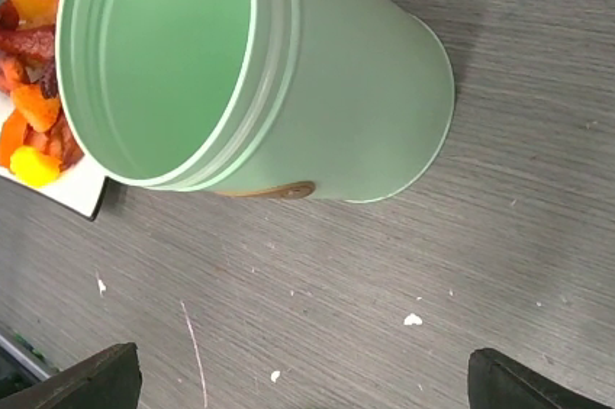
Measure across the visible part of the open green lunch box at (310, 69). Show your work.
Actual size: about 17.9 cm
Edges: (57, 69), (451, 69)
Size in pixels = 451 - 57 = 394 px
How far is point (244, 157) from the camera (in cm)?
19.2
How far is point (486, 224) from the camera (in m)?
0.286
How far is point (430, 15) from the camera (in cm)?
29.3
